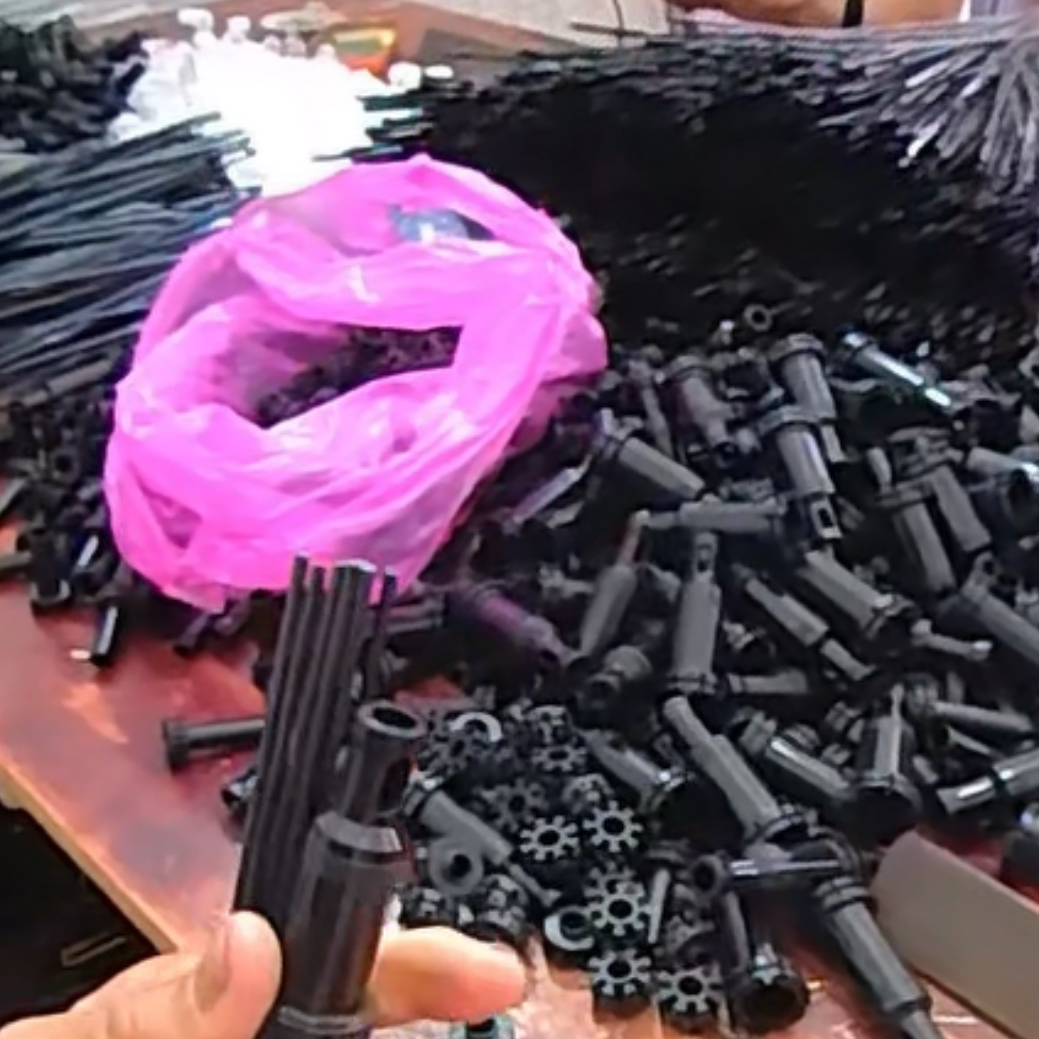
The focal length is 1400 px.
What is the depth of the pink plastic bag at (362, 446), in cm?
61.6
